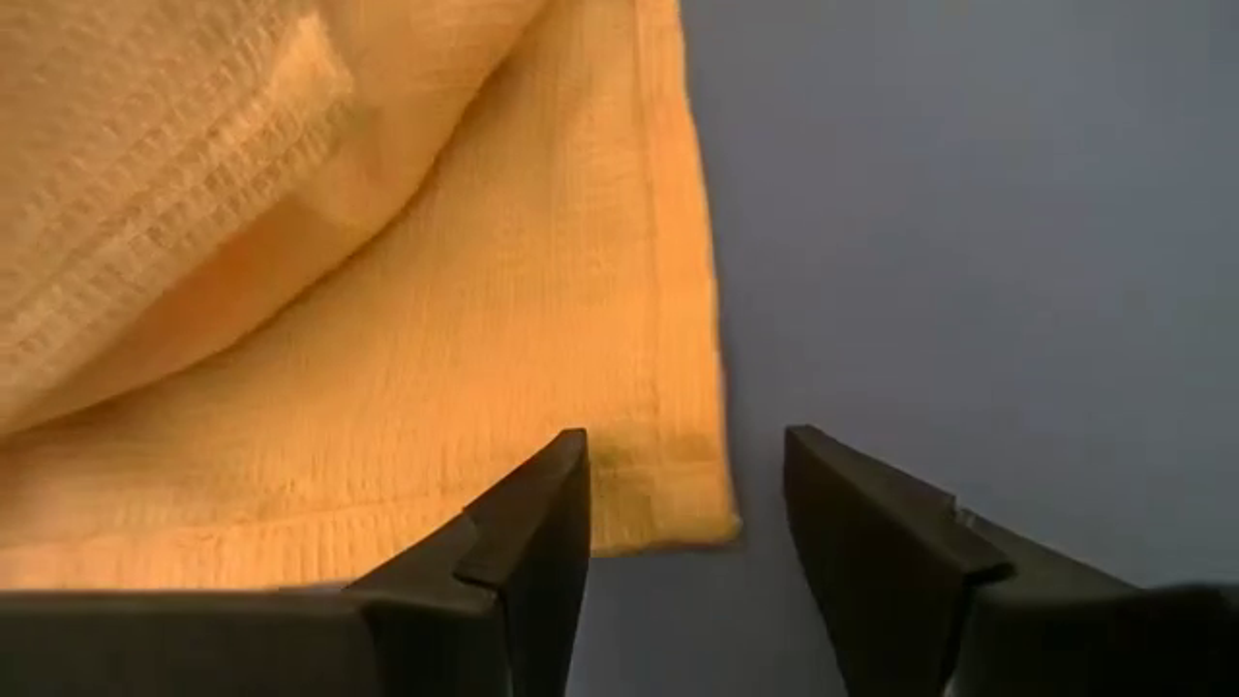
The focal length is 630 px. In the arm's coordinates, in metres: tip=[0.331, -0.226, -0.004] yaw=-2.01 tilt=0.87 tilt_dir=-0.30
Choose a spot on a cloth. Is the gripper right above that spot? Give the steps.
Cloth: pixel (337, 370)
Where the gripper would land: (682, 464)
Offset right in the picture ≈ -0.072 m
Offset up in the picture ≈ 0.026 m
Picture right, in the arm's axes = (cos(yaw), sin(yaw)) = (cos(-2.01), sin(-2.01)) = (-0.425, -0.905)
Picture up, in the arm's axes = (-sin(yaw), cos(yaw)) = (0.905, -0.425)
Move = offset right × picture right + offset up × picture up = -0.072 × (-0.425, -0.905) + 0.026 × (0.905, -0.425) = (0.054, 0.054) m
Goal = tip + move = (0.331, -0.226) + (0.054, 0.054) = (0.385, -0.172) m
Length of the move = √(0.054² + 0.054²) = 0.076 m
Lined up (within 0.02 m)? 0.076 ≥ 0.02, so no
